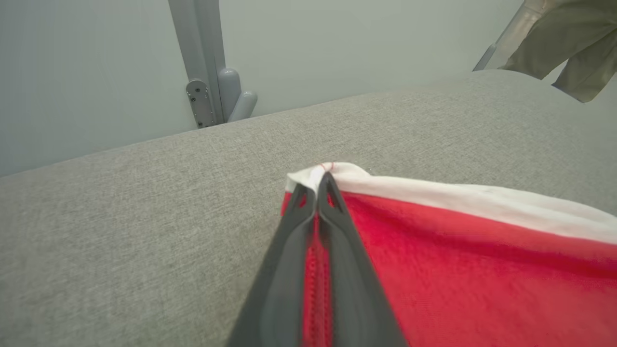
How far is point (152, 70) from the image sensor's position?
36.5 cm

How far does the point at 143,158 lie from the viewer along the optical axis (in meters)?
0.160

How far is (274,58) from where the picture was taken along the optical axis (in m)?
0.464

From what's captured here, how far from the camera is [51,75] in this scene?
303 millimetres

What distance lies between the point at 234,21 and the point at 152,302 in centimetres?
41.4

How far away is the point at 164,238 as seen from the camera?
0.390 feet

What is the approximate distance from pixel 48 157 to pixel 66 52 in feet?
0.628

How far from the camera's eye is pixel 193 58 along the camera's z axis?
0.384 meters

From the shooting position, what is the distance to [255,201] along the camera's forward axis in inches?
5.57

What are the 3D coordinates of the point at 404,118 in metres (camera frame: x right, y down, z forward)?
(0.095, -0.047, 0.234)

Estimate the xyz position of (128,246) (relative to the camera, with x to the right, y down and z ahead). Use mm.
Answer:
(-89, 40, 114)

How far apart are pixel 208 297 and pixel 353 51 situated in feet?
1.852

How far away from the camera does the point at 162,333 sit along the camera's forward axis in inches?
3.61

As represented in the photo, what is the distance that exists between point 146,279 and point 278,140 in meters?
0.121

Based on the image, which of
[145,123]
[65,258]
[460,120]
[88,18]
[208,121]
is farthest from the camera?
[208,121]

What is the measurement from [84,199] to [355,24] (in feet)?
1.743

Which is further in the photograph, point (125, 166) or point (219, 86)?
point (219, 86)

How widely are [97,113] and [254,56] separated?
27.8cm

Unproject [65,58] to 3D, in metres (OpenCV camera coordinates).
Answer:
(-0.326, -0.144, 0.298)

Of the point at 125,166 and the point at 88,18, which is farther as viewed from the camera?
the point at 88,18

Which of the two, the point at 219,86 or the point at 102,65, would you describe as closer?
the point at 102,65

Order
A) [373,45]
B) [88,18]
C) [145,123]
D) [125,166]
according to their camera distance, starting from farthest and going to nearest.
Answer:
[373,45], [145,123], [88,18], [125,166]

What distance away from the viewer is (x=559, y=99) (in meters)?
0.350
